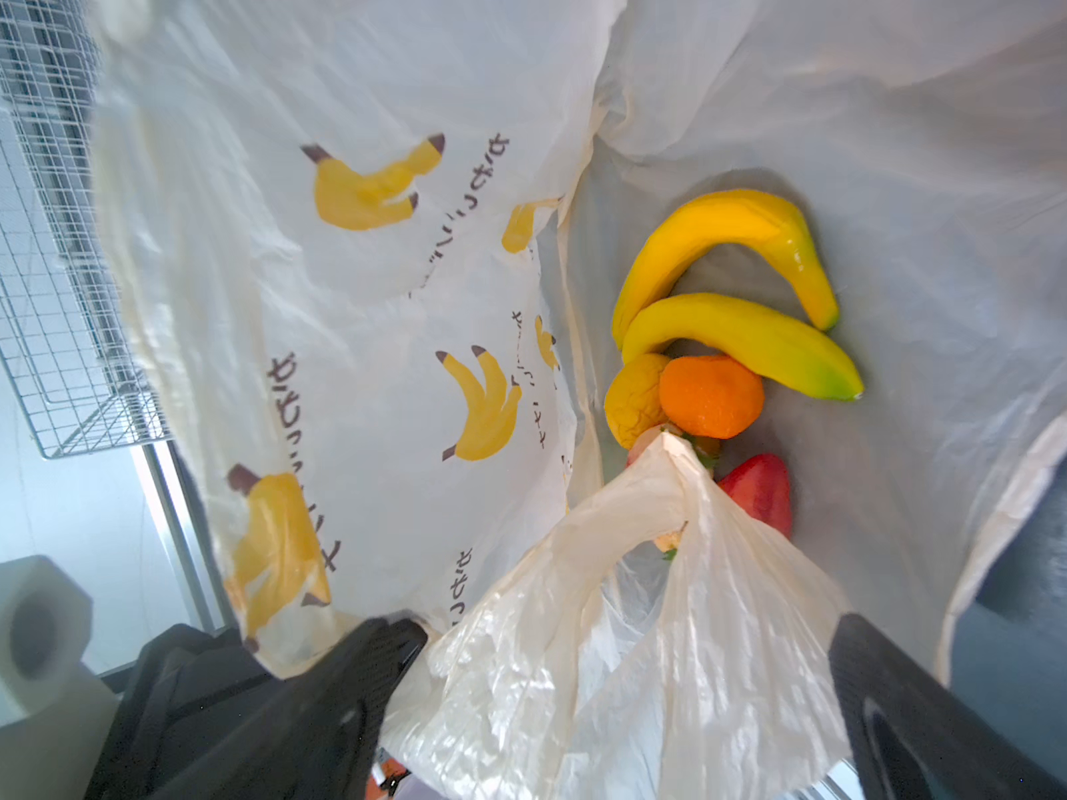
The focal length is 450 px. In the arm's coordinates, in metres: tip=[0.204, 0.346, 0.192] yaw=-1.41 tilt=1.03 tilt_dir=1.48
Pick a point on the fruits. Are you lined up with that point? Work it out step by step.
Fruits: at (734, 333)
Where the gripper would land if lowered vertically: (964, 466)
Error right in the image ≈ -0.105 m
Error up in the image ≈ 0.042 m
Image right, in the arm's axes = (cos(yaw), sin(yaw)) = (cos(-1.41), sin(-1.41)) = (0.160, -0.987)
Image up, in the arm's axes = (-sin(yaw), cos(yaw)) = (0.987, 0.160)
Move = error right · image right + error up · image up = -0.105 · (0.160, -0.987) + 0.042 · (0.987, 0.160) = (0.025, 0.110) m
Goal = tip + move = (0.204, 0.346) + (0.025, 0.110) = (0.229, 0.456) m
Length of the move = √(0.025² + 0.110²) = 0.113 m
Lined up (within 0.02 m)? 0.113 ≥ 0.02, so no
